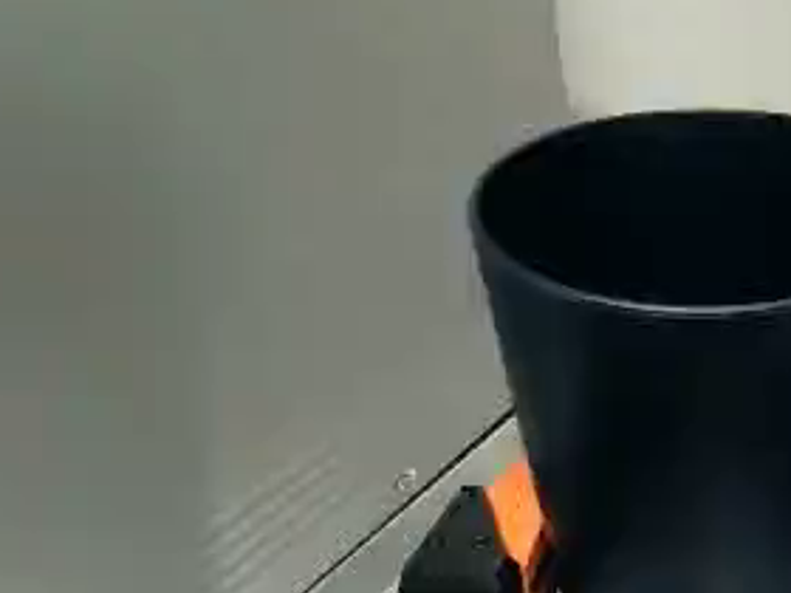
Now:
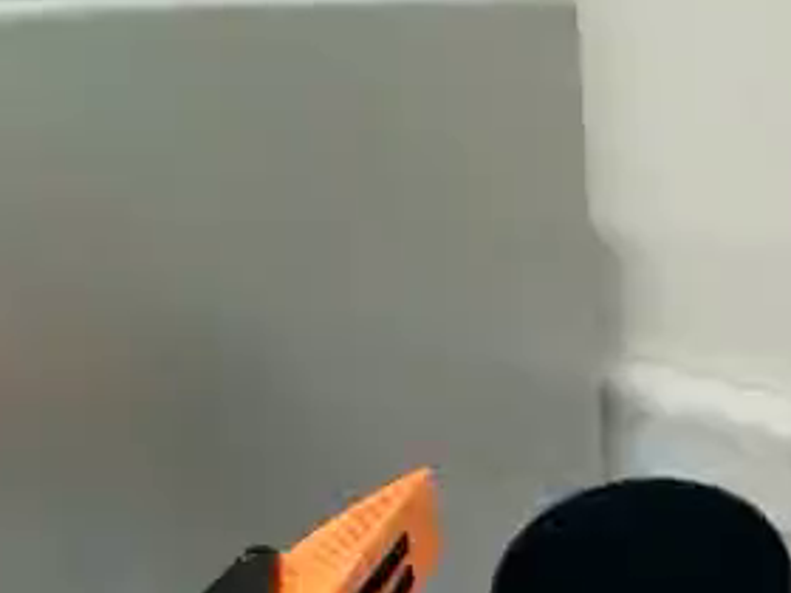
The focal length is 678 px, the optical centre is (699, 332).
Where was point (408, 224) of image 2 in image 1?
[403, 79]
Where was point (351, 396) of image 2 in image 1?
[365, 223]
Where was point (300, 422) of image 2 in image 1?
[326, 239]
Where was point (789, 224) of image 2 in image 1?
[741, 95]
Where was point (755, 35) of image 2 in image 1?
out of view
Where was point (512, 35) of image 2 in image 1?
out of view
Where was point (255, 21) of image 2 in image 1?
out of view
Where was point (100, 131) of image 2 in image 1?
out of view
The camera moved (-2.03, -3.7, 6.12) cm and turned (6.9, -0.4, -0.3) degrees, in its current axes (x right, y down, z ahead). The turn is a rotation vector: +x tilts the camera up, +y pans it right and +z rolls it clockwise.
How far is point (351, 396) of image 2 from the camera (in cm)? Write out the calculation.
In image 1: (365, 223)
Lens distortion: small
With the camera's turn undone = (365, 223) rotated by (-6.9, 0.4, 0.3) degrees = (375, 304)
Shift in y = 304 - 396 = -92 px
Pixels from centre = 304 - 332 = -28 px
Depth = (focal length · move down - pixels from centre · move ahead) / shift = (678 · (-3.7) - (-28) · 6.12) / (-92) = (-2508.6 - (-171.36)) / (-92) = -2337.24 / (-92) = 25.4 cm
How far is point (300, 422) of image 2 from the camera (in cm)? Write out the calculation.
In image 1: (326, 239)
Lens distortion: small
With the camera's turn undone = (326, 239) rotated by (-6.9, 0.4, 0.3) degrees = (336, 320)
Shift in y = 320 - 422 = -102 px
Pixels from centre = 320 - 332 = -12 px
Depth = (focal length · move down - pixels from centre · move ahead) / shift = (678 · (-3.7) - (-12) · 6.12) / (-102) = (-2508.6 - (-73.44)) / (-102) = -2435.16 / (-102) = 23.9 cm
